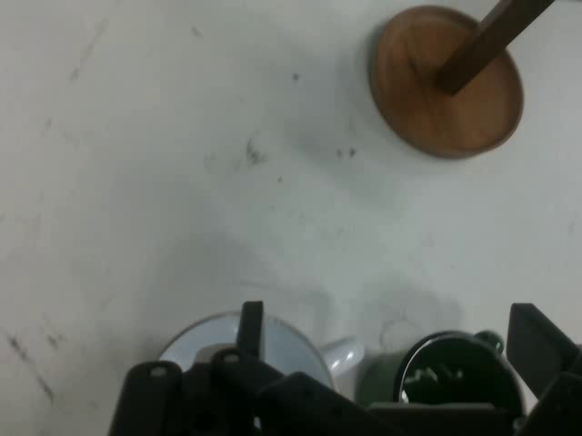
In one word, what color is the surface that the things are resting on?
White
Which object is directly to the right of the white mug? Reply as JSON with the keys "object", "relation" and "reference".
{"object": "green mug", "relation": "right of", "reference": "white mug"}
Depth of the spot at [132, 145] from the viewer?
0.408 m, roughly.
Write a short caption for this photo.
Gripper above two mugs and a wooden stand
